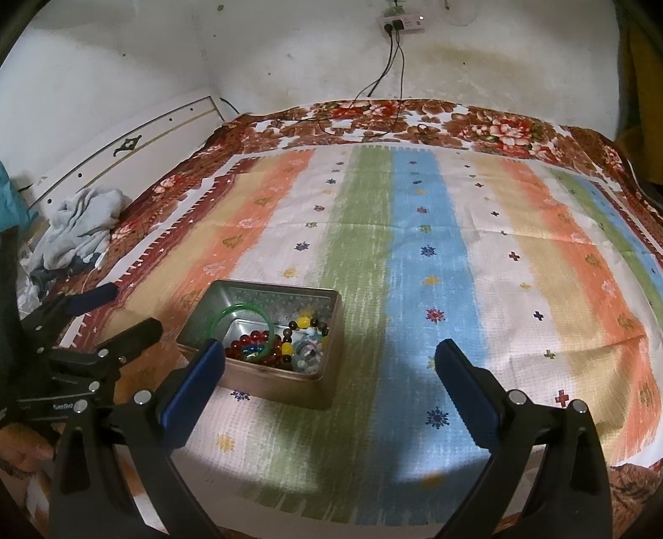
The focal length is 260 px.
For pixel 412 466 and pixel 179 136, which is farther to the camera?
pixel 179 136

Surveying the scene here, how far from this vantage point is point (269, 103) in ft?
3.552

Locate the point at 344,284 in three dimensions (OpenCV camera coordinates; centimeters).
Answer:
(1.7, 1.9, 33.5)

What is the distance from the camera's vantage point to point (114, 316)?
1.039 feet

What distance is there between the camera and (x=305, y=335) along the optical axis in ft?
0.887

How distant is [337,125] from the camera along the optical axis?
2.850ft

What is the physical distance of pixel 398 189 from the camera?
502mm

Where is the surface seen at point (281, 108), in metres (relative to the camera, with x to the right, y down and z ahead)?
(-0.247, -0.793, 1.090)

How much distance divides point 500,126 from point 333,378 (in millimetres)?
1016

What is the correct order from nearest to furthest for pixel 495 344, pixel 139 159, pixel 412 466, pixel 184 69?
pixel 412 466 < pixel 495 344 < pixel 139 159 < pixel 184 69

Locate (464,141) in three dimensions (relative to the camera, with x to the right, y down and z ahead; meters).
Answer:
(0.449, -0.434, 0.719)

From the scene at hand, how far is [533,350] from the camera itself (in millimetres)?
215

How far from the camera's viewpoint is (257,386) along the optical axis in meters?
0.208

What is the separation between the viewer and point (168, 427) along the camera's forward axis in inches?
2.19

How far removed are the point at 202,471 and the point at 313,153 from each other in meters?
0.765

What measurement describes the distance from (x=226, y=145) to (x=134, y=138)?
403 millimetres

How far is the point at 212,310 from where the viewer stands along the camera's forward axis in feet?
0.857

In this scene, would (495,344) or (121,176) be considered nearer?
(495,344)

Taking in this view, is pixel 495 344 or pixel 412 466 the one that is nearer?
pixel 412 466

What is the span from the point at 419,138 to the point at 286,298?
751mm

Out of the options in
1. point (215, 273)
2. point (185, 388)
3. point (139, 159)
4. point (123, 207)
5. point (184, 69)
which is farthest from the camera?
point (184, 69)

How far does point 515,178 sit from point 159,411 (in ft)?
2.434

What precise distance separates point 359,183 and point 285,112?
0.782m
